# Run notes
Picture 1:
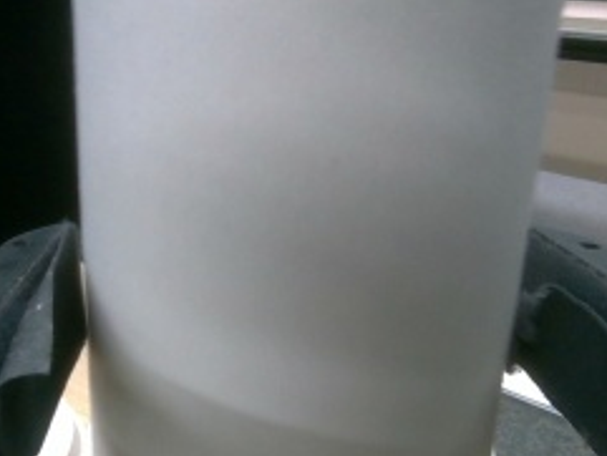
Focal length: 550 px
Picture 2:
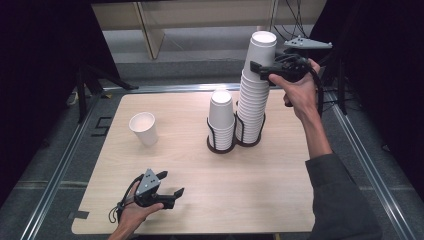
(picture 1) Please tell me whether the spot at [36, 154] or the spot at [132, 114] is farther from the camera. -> spot at [36, 154]
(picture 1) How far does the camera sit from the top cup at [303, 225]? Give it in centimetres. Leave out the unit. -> 6.1
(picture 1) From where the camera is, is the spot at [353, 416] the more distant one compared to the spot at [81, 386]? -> no
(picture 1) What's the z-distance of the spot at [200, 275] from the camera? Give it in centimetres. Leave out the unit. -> 6.6
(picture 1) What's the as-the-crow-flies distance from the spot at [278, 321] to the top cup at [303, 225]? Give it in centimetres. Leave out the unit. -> 1.3
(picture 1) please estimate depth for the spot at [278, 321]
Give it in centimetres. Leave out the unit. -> 6.6
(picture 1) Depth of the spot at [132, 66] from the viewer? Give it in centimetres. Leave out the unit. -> 6.2
